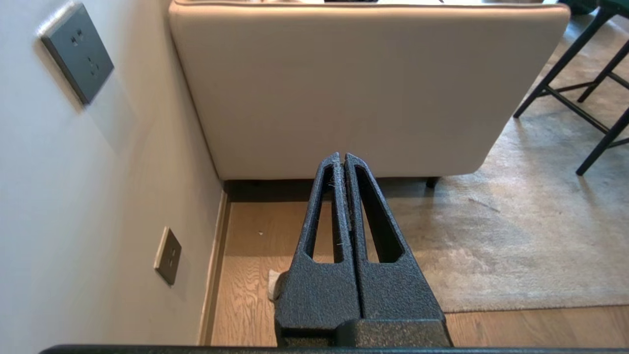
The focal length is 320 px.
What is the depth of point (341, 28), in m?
0.647
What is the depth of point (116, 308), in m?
0.441
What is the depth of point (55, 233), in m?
0.329
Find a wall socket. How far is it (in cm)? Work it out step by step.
Location: (169, 251)
Endpoints: (163, 278), (173, 233)
Span in pixels = sqrt((173 - 163)^2 + (278 - 233)^2) = 46 px
True span ≈ 8.7 cm
Depth = focal length * true span / span in pixels = 320 * 8.7 / 46 = 60.5 cm
